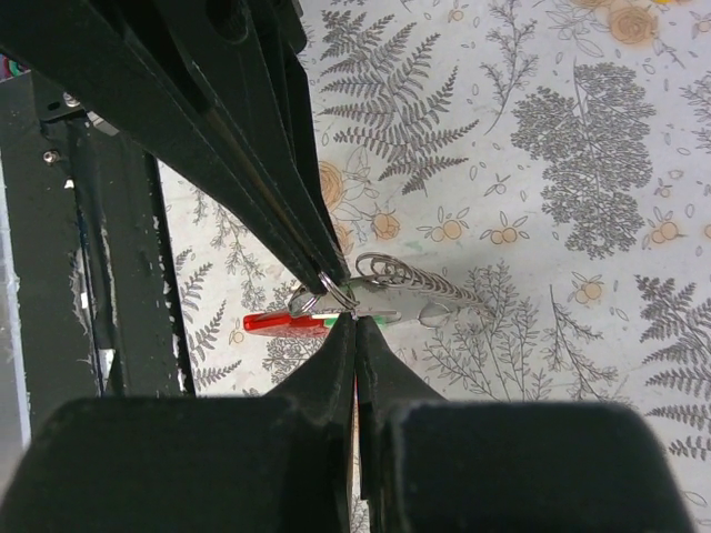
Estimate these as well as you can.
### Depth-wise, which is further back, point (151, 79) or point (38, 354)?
point (38, 354)

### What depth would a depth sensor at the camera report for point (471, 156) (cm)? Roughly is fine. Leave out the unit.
29

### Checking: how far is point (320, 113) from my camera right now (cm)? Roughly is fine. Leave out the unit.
31

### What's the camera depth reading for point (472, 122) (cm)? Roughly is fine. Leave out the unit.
29

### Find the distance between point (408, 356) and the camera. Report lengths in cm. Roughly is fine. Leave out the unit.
28

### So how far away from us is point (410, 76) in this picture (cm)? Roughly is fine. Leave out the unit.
30

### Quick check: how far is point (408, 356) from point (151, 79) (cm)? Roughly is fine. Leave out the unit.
22

